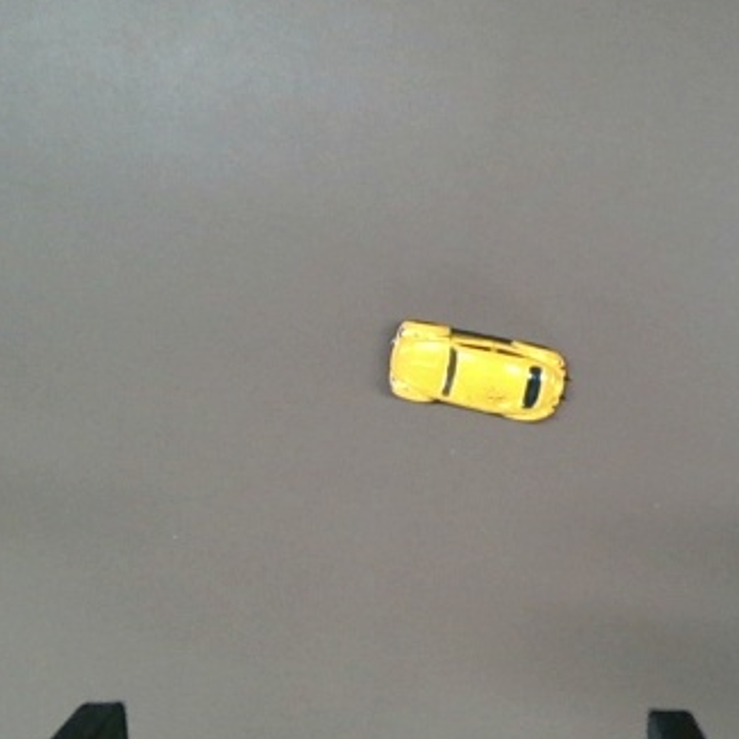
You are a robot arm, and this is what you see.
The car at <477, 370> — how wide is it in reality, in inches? 1.7
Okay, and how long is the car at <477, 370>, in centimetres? 10.5
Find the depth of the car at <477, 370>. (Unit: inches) 20.1
